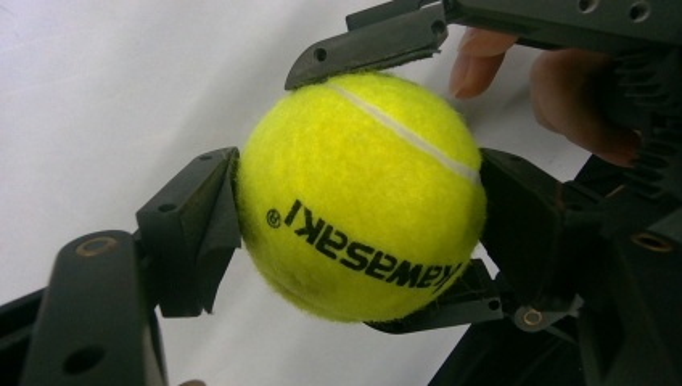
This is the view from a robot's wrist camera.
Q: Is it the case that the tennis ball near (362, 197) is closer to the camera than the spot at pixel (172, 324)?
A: Yes
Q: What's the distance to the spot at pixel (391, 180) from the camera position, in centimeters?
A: 6.4 cm
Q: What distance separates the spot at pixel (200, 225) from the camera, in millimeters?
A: 74 mm
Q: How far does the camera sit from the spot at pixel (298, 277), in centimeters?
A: 7.1 cm
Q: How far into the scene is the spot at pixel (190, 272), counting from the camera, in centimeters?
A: 7.0 cm
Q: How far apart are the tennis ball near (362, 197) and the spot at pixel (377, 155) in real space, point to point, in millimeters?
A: 8 mm
